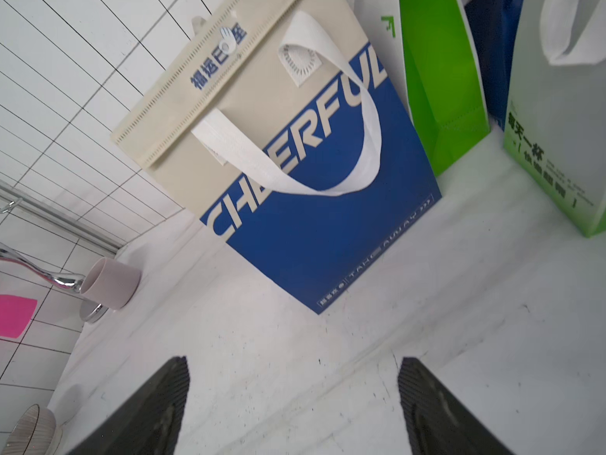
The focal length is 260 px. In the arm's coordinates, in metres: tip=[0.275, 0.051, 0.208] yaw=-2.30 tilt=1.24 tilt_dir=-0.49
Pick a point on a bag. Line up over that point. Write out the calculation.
Bag: pixel (277, 82)
Going straight down, the gripper lands at: (425, 419)
Gap right in the image ≈ -0.004 m
Gap up in the image ≈ 0.184 m
Image right, in the arm's axes = (cos(yaw), sin(yaw)) = (cos(-2.30), sin(-2.30)) = (-0.666, -0.746)
Image up, in the arm's axes = (-sin(yaw), cos(yaw)) = (0.746, -0.666)
Move = gap right · image right + gap up · image up = -0.004 · (-0.666, -0.746) + 0.184 · (0.746, -0.666) = (0.140, -0.120) m
Goal = tip + move = (0.275, 0.051) + (0.140, -0.120) = (0.415, -0.069) m
Length of the move = √(0.140² + (-0.120)²) = 0.184 m
Lined up before moving (within 0.02 m)? 0.184 ≥ 0.02, so no
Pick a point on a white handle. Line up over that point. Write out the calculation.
White handle: pixel (215, 131)
Going straight down, the gripper lands at: (425, 419)
Gap right in the image ≈ -0.053 m
Gap up in the image ≈ 0.152 m
Image right, in the arm's axes = (cos(yaw), sin(yaw)) = (cos(-2.30), sin(-2.30)) = (-0.666, -0.746)
Image up, in the arm's axes = (-sin(yaw), cos(yaw)) = (0.746, -0.666)
Move = gap right · image right + gap up · image up = -0.053 · (-0.666, -0.746) + 0.152 · (0.746, -0.666) = (0.149, -0.062) m
Goal = tip + move = (0.275, 0.051) + (0.149, -0.062) = (0.424, -0.011) m
Length of the move = √(0.149² + (-0.062)²) = 0.161 m
Lined up before moving (within 0.02 m)? 0.161 ≥ 0.02, so no
